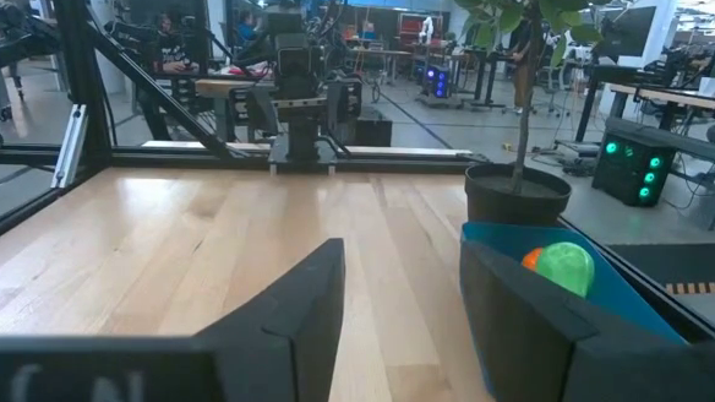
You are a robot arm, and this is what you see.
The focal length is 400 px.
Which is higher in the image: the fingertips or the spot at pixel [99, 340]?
the fingertips

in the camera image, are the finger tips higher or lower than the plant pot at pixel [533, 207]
lower

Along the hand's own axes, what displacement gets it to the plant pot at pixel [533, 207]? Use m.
right 0.17 meters, down 0.10 meters, forward 0.29 meters

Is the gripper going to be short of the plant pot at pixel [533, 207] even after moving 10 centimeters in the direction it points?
yes

